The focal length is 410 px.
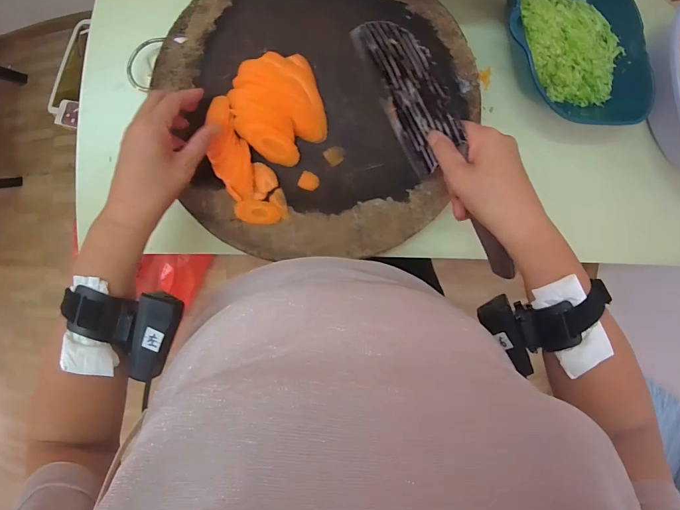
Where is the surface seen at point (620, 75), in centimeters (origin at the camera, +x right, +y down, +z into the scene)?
(37.3, -24.8, 41.4)

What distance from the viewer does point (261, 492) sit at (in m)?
0.132

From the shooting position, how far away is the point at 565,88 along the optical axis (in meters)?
0.426

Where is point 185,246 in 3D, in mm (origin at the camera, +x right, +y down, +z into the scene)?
(-175, -10, 442)

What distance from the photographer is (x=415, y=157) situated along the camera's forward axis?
39.2 centimetres

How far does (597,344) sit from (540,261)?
0.258 feet

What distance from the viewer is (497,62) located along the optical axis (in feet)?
1.410

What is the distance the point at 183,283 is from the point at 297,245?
704 mm

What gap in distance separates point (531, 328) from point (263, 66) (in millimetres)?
333

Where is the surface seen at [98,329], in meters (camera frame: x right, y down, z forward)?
(-0.180, 0.053, 0.261)

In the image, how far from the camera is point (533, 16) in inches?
15.49

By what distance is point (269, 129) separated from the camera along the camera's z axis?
365mm

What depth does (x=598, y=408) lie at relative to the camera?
24.1cm

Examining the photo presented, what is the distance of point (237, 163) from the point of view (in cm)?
37.1

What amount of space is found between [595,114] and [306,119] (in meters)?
0.383

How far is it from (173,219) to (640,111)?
0.602 meters

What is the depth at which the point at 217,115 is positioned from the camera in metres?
0.358

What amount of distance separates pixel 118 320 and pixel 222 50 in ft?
0.889

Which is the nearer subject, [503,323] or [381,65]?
[503,323]
